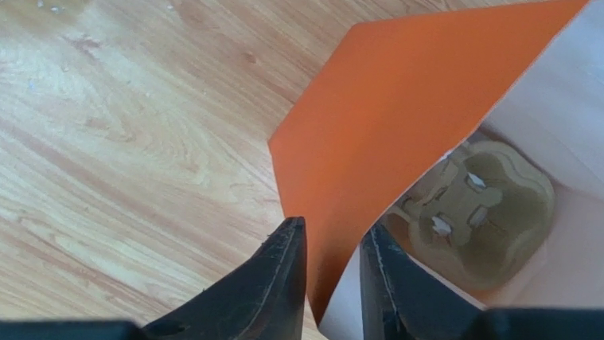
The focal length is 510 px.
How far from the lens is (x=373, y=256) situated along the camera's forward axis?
0.353ft

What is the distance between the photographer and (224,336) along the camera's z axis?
6.9 cm

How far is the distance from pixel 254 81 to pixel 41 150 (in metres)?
0.15

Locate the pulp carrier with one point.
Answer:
(475,211)

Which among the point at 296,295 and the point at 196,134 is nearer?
the point at 296,295

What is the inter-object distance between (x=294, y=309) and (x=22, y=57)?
0.33 meters

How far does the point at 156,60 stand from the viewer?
36.5 cm

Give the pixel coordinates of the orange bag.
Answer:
(403, 109)

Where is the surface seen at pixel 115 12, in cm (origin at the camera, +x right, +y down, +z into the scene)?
(-12.6, -10.7, 35.5)

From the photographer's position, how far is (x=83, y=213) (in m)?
0.38

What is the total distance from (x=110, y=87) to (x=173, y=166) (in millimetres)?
69

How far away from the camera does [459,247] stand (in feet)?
1.30

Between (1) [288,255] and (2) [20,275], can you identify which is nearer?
(1) [288,255]

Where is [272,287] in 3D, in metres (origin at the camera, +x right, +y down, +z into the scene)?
(-0.005, 0.021, 0.092)

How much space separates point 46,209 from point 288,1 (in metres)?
0.23

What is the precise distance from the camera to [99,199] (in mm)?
379

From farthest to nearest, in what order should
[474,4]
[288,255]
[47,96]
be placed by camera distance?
[474,4] → [47,96] → [288,255]

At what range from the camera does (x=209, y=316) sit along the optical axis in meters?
0.08

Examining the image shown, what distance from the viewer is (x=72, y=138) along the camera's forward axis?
368 millimetres
